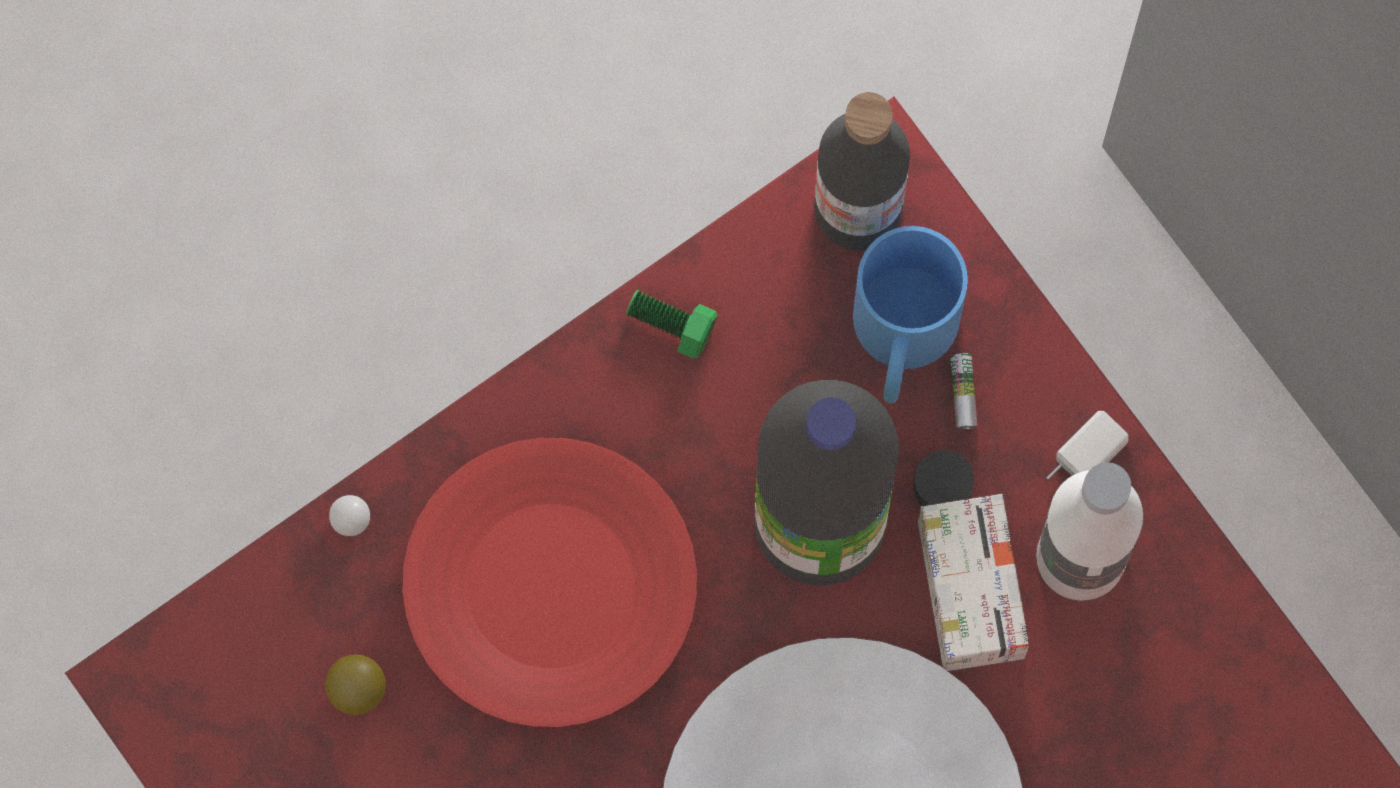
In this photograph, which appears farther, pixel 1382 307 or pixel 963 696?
pixel 1382 307

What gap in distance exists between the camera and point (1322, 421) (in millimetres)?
4207

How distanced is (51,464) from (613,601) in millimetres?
862

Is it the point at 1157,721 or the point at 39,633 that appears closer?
the point at 1157,721

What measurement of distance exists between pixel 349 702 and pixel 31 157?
0.967 meters

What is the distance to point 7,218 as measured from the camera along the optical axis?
14.033ft

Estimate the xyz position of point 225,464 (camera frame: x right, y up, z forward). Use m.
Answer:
(-0.382, -0.057, 4.232)

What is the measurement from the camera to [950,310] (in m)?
3.554

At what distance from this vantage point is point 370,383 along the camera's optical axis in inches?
167.20

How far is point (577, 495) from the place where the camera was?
11.557ft

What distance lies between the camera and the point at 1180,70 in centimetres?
392.4

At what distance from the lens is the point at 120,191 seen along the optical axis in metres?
4.282

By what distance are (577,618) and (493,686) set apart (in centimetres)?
7.3

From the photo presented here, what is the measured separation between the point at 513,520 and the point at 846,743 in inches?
10.57

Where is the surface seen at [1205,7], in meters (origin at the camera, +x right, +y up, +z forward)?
(0.361, 0.276, 3.755)

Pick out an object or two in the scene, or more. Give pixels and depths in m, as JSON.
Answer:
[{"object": "battery", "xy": [963, 391], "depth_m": 3.531}]

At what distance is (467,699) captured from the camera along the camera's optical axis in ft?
11.413
